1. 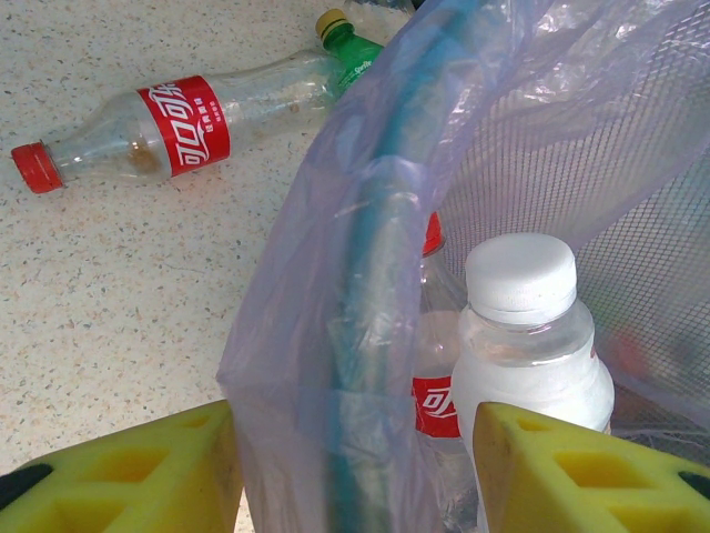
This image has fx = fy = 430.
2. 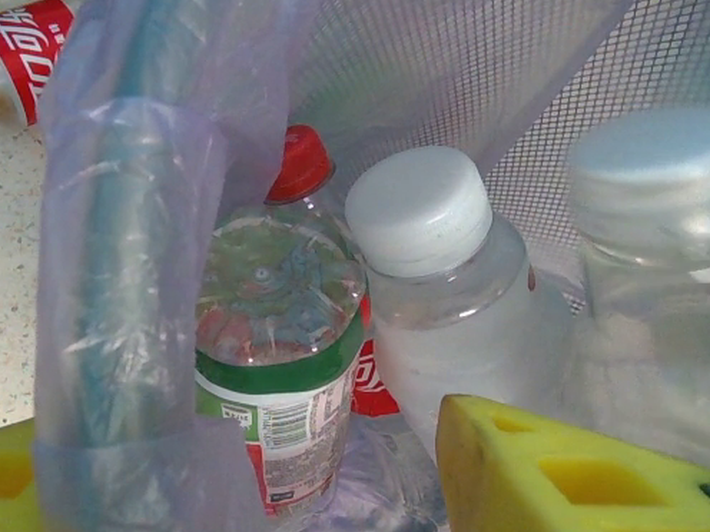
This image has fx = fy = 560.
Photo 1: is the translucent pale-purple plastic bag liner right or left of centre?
Right
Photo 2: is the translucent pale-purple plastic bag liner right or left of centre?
Left
